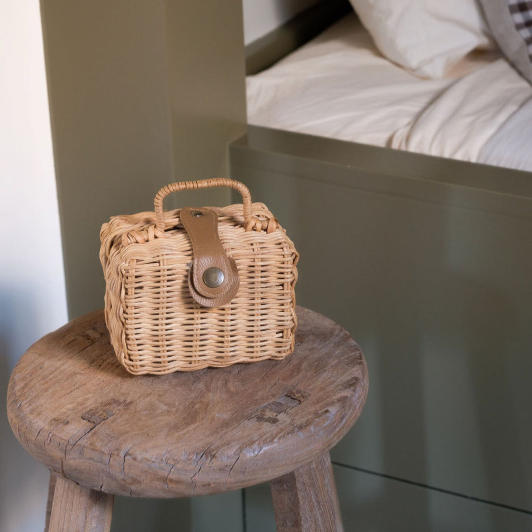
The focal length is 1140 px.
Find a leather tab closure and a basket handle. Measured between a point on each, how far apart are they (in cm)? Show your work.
Leather tab closure: pixel (209, 260), depth ≈ 97.7 cm
Basket handle: pixel (200, 185), depth ≈ 100.9 cm
Difference across the image ≈ 6.7 cm
Depth difference = 100.9 - 97.7 = 3.2 cm
Straight-line distance = √(difference across the image² + depth difference²) = √(6.7² + 3.2²) = 7.4 cm
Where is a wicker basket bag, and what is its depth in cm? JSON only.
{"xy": [199, 284], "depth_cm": 97.4}
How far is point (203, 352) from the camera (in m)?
1.010
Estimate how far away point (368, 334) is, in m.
1.335
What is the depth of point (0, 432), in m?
1.295
